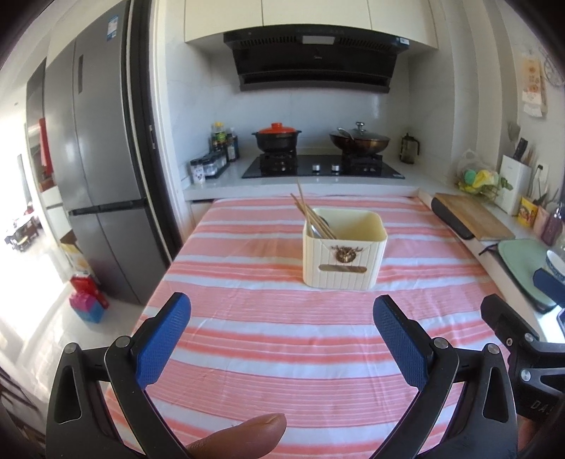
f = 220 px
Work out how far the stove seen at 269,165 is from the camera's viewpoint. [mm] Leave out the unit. 1033
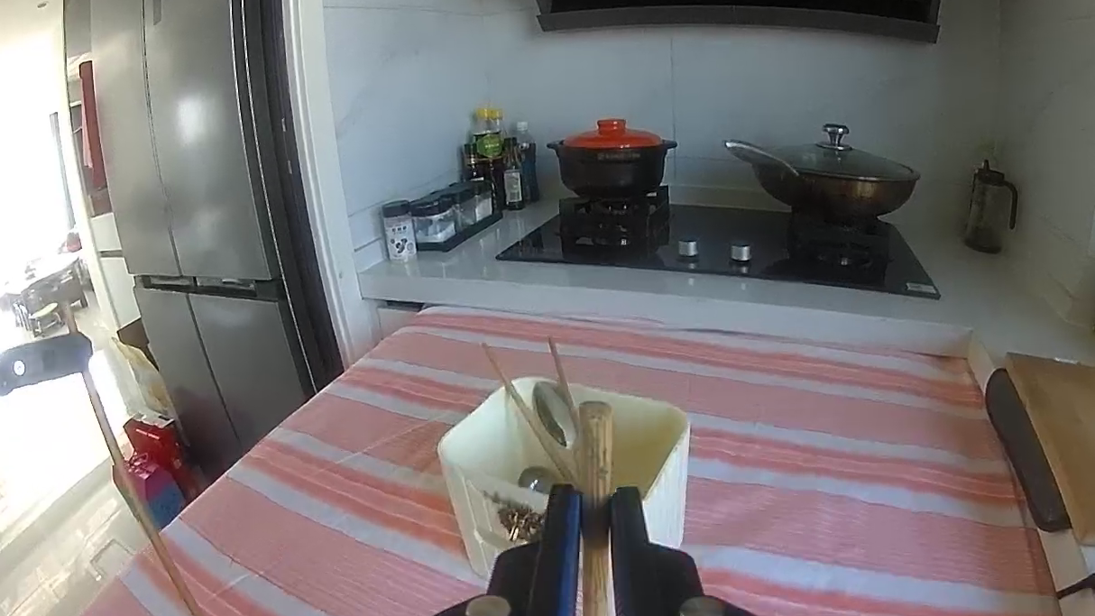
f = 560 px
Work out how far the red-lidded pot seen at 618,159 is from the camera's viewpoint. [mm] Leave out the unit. 970
